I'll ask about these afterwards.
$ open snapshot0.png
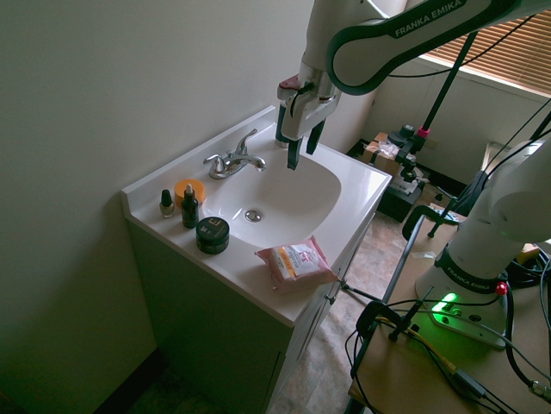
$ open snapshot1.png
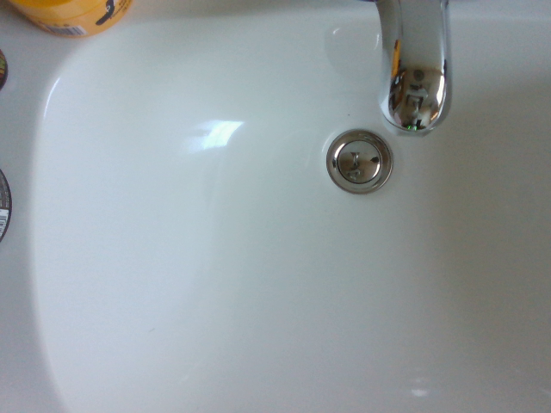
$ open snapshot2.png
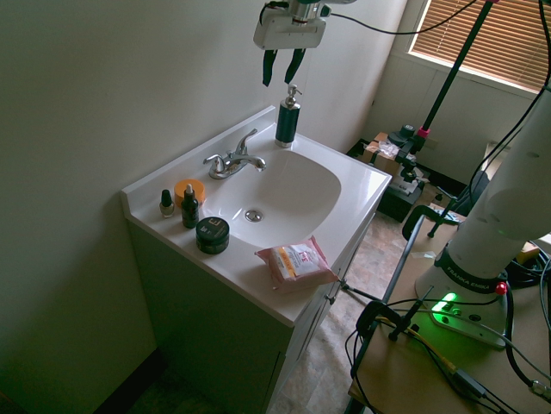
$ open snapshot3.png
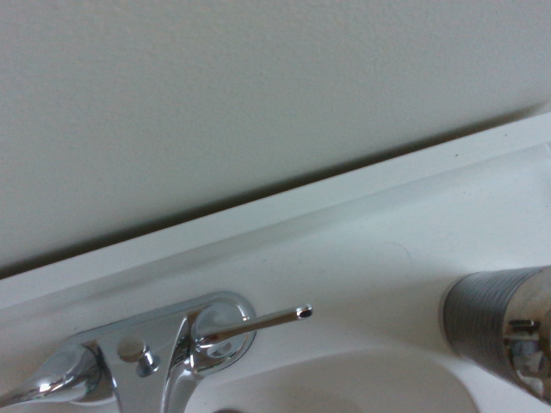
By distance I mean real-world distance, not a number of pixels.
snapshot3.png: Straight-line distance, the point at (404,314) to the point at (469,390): 6.9 centimeters.
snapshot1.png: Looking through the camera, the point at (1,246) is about 32.3 centimeters away.
